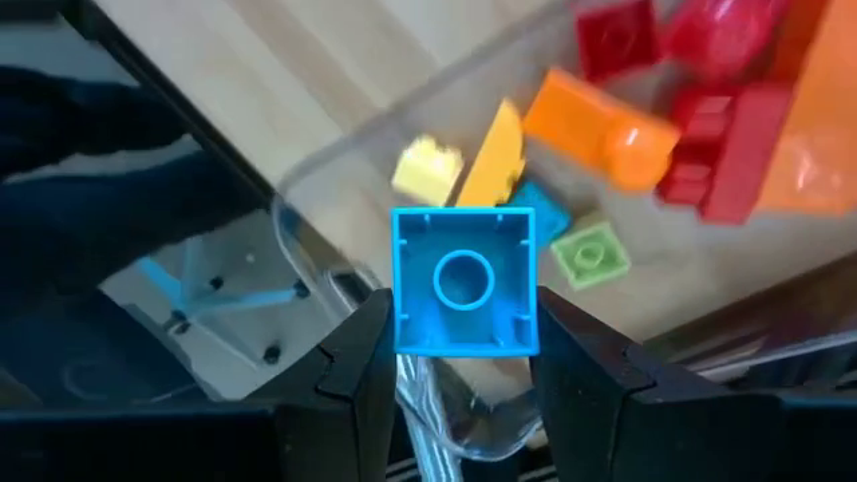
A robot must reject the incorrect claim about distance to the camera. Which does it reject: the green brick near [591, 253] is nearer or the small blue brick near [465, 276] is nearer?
The green brick is nearer
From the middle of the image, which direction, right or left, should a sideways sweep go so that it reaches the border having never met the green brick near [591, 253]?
Left
